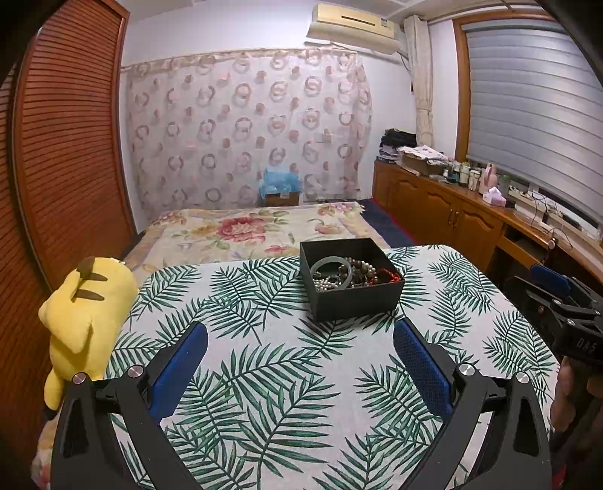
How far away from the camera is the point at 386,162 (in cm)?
205.8

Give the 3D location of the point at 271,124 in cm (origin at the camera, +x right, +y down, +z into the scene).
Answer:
(-26.3, -119.1, 183.3)

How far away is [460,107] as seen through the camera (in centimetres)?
132.1

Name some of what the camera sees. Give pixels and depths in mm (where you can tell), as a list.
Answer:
- black open box [354, 302]: 296 mm
- yellow plush toy [87, 302]
- palm-leaf cloth [264, 377]: 235 mm
- pearl string [332, 284]
- grey-green bangle [332, 264]
- floral cover [249, 230]: 1211 mm

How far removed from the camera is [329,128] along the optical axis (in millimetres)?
1927

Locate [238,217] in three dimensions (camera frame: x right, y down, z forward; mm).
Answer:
(-373, -231, 1331)

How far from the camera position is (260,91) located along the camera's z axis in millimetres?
1646

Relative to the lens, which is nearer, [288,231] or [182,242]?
[182,242]

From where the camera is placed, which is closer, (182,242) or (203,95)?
(182,242)

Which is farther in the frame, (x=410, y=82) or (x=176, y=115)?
(x=410, y=82)

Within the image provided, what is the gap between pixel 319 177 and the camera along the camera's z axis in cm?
215.5

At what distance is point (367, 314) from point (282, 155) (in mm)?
1997

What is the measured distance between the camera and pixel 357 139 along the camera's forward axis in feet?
6.604

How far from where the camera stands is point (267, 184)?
6.762 feet

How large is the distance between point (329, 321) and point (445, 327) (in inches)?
7.06

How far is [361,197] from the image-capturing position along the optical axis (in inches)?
93.36

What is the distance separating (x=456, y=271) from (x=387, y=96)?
2.259 m

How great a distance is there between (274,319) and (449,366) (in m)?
0.267
